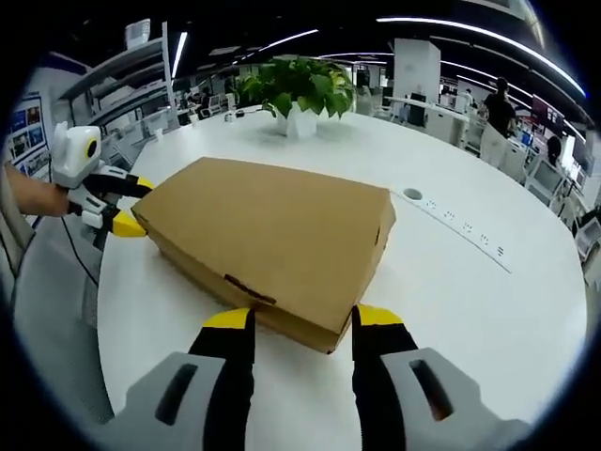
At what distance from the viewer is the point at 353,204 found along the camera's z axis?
0.543 feet

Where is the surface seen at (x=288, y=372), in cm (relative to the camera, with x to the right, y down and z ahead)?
(-1.2, 13.6, 14.2)

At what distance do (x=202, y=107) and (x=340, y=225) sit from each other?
5838 millimetres

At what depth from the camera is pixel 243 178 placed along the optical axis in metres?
0.21

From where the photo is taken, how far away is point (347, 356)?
15.0cm

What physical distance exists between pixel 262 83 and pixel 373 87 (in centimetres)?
563.0

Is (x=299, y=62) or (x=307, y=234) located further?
(x=299, y=62)

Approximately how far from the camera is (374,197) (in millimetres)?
173

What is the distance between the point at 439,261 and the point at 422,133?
0.74 metres

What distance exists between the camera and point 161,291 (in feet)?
0.67

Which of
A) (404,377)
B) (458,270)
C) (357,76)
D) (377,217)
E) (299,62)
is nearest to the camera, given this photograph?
(404,377)

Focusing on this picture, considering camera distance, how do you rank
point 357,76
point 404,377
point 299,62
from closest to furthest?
point 404,377
point 299,62
point 357,76

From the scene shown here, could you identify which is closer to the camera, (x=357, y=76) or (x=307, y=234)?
(x=307, y=234)

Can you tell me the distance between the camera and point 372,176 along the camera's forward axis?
0.40 metres

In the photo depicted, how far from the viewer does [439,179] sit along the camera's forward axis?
385mm

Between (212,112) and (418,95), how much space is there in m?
5.26

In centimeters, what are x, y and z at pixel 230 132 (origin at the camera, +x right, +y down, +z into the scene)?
(-31.6, -39.7, 78.0)

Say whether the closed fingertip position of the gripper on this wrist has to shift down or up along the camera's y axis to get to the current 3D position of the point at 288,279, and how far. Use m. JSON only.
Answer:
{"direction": "up", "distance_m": 0.022}

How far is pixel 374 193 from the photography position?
17.9 cm

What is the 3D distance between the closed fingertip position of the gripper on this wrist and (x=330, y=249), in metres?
0.04

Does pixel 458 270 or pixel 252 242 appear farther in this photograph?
pixel 458 270

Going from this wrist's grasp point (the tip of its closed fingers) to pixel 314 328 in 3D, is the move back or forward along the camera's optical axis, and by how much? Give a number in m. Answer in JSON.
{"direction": "back", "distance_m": 0.030}

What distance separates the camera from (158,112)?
4.841ft

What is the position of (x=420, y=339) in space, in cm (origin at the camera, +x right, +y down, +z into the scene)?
(12.1, 12.0, 14.9)

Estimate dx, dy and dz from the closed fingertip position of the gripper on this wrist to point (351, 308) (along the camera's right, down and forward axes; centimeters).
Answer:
(1.6, -0.8, -3.0)

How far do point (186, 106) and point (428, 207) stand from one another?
20.366 ft

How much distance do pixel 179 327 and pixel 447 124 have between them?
3.17 m
